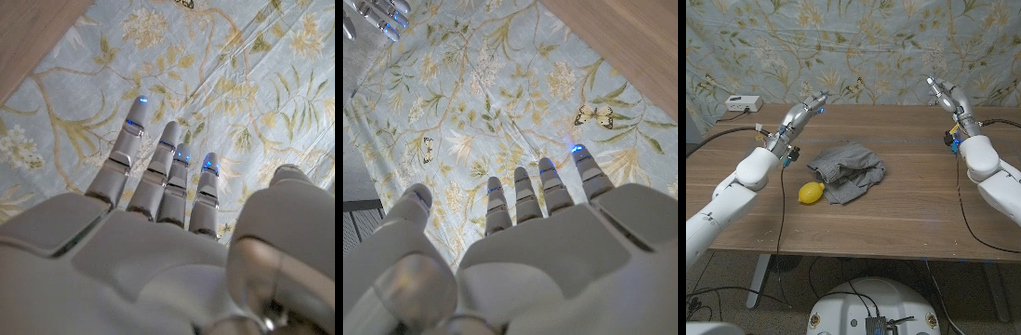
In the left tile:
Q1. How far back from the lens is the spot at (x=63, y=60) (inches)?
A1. 16.6 inches

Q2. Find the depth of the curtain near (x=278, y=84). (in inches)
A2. 19.3 inches

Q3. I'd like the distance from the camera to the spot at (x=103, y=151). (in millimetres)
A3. 452 millimetres

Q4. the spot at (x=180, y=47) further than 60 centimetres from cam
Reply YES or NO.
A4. NO

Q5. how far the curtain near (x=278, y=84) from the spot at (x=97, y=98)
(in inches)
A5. 16.6 inches

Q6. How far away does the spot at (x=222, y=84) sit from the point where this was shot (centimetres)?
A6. 47.1 centimetres

